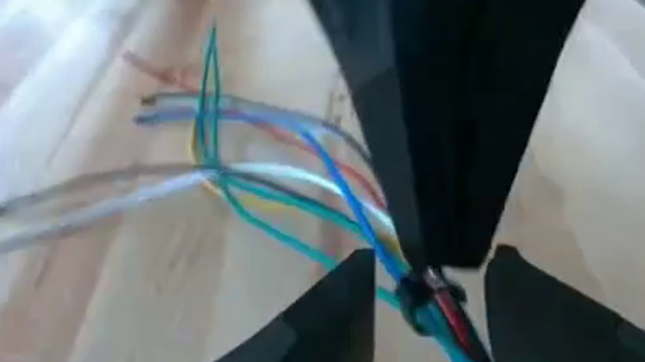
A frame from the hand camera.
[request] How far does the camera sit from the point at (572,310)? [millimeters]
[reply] 73 millimeters, roughly.
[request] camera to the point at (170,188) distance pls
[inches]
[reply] About 9.7 inches from the camera.
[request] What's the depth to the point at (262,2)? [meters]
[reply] Approximately 0.419 meters.
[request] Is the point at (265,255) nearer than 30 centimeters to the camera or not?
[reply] yes
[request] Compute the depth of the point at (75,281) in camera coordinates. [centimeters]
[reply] 20.5 centimeters.
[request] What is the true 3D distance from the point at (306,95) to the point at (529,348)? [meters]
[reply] approx 0.247 meters
